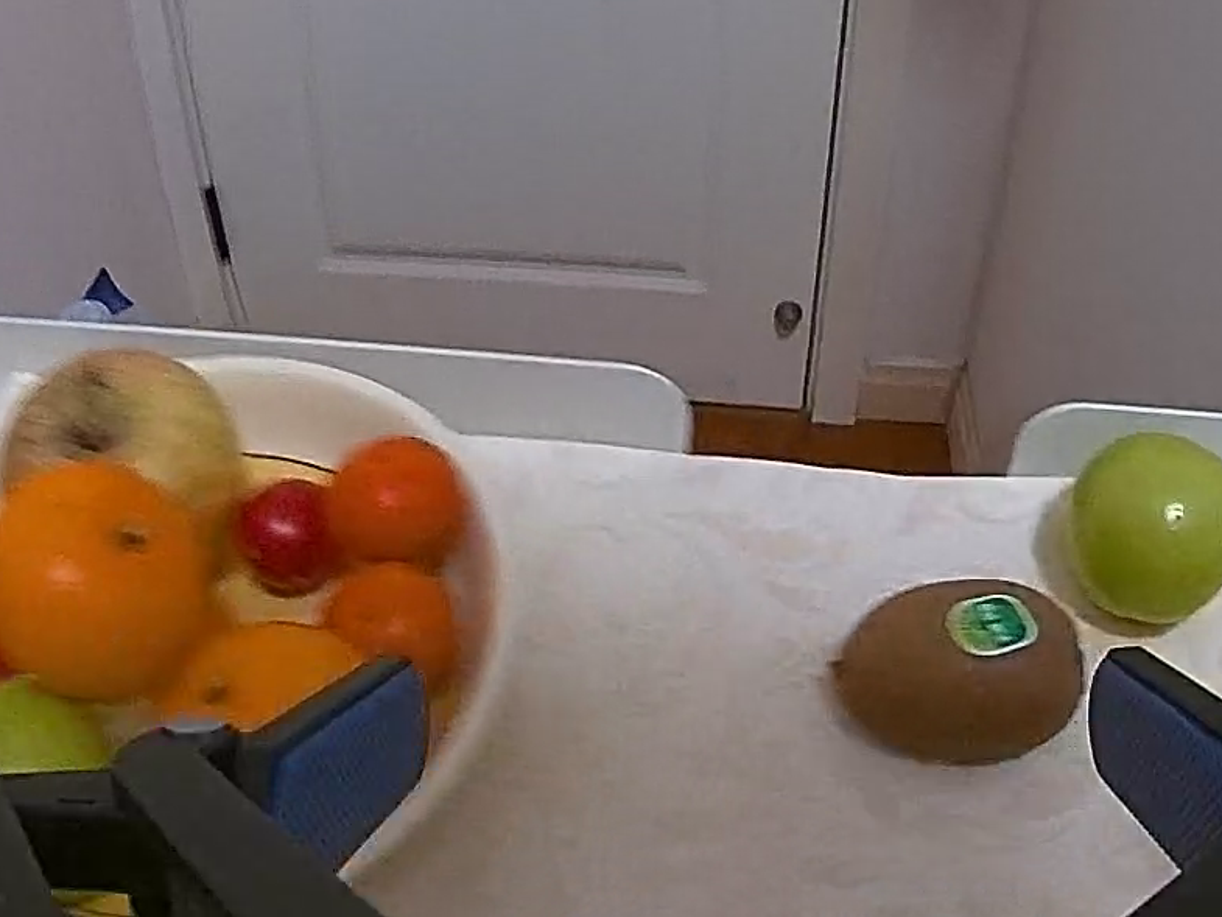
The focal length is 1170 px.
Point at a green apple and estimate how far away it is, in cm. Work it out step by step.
Pixel: (1151, 503)
Edges: (1156, 433), (1156, 623)
Size in pixels = 623 − 433 = 190 px
Physical size ≈ 5.5 cm
Depth = focal length × physical size / size in pixels = 1170 × 5.5 / 190 = 33.9 cm
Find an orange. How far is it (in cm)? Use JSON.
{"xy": [95, 601], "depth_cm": 22.3}
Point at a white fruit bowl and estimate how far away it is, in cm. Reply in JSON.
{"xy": [294, 411], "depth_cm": 35.0}
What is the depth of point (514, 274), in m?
1.40
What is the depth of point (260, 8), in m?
1.17
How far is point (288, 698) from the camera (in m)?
0.23
